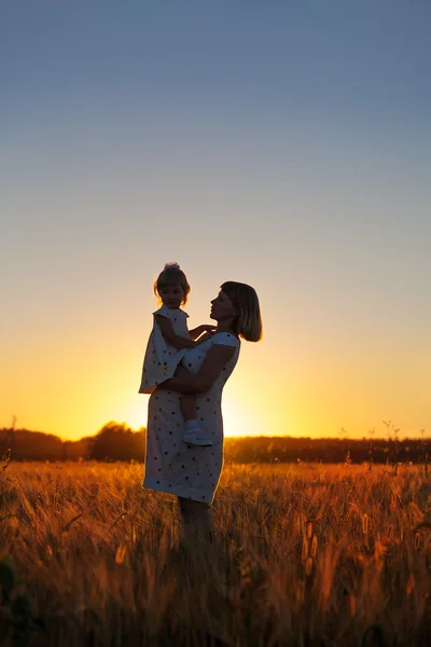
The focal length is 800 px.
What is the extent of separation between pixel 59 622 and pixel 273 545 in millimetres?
1165

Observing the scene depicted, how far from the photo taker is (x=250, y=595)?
11.1ft

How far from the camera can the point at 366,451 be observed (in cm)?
1667

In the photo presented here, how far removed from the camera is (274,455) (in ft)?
61.9

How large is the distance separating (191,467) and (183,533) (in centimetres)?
84

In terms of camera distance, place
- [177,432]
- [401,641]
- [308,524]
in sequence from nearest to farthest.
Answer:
1. [401,641]
2. [308,524]
3. [177,432]

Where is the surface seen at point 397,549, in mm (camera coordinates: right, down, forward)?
(925, 1150, 4070)

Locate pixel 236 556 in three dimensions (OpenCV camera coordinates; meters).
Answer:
(0.11, 1.20, 4.10)

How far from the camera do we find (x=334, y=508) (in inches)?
210

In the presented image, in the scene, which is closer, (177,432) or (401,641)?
(401,641)

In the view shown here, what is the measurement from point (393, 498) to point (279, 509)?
0.83m

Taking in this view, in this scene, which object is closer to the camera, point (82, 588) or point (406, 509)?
point (82, 588)

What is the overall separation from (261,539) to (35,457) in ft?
49.6

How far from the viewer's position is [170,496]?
23.0 ft

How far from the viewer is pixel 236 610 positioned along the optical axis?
10.6 ft

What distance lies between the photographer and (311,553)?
3871 millimetres

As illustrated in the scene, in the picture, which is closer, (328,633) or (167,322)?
(328,633)

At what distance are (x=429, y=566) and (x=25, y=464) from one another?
9554 mm

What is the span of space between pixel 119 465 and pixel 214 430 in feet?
23.4

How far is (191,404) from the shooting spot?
220 inches

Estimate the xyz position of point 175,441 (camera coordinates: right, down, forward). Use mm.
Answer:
(-282, 825, 5582)

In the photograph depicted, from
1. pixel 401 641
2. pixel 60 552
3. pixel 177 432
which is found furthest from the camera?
pixel 177 432

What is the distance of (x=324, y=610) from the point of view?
10.3 feet
